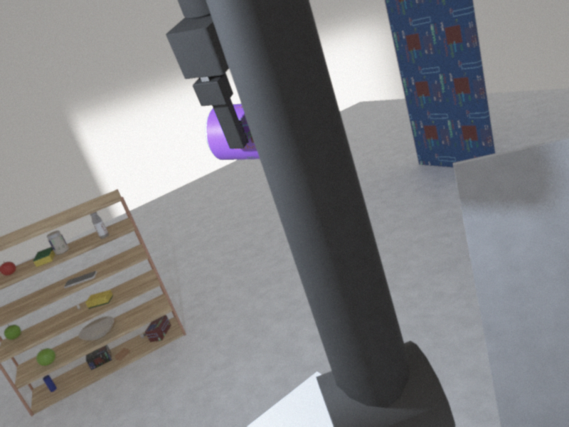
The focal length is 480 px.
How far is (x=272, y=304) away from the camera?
7.922ft

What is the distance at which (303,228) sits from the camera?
266 millimetres

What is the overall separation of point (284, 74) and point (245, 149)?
1.261ft

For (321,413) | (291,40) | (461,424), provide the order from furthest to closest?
(461,424)
(321,413)
(291,40)

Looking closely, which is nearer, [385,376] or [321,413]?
[385,376]

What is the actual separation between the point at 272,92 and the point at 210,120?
1.320ft

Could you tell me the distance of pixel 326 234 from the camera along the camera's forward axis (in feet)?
0.865

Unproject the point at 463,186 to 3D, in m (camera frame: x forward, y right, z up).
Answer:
(1.120, 0.414, 0.062)

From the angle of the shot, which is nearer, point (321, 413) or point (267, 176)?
point (267, 176)

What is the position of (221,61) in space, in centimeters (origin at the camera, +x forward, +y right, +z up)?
(51.7, -6.7, 16.2)

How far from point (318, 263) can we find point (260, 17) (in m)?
0.132

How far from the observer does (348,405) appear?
0.994 ft

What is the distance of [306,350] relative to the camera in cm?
201.2

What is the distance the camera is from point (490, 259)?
46.61 inches

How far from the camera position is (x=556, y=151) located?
1.053 metres

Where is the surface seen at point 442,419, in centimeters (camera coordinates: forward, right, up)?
(30.0, 9.8, -12.8)

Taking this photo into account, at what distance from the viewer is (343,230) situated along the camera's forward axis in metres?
0.265

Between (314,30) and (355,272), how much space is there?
0.433ft

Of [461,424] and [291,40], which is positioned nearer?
[291,40]

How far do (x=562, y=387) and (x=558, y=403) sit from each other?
0.059 metres

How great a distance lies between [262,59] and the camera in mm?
235

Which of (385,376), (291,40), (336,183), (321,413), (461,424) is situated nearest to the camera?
(291,40)

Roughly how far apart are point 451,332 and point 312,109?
5.885ft
